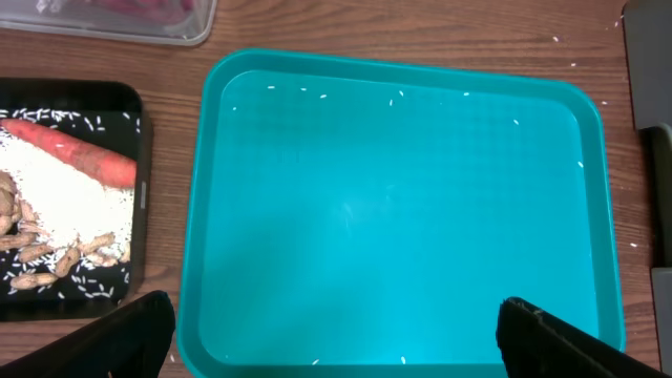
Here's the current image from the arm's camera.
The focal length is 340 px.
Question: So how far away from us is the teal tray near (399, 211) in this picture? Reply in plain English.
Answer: The teal tray near (399, 211) appears at a camera distance of 0.332 meters.

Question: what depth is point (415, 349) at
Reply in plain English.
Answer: The camera sees point (415, 349) at a depth of 0.312 meters.

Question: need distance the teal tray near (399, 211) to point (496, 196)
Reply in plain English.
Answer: The 3D distance between the teal tray near (399, 211) and point (496, 196) comes to 0.104 meters.

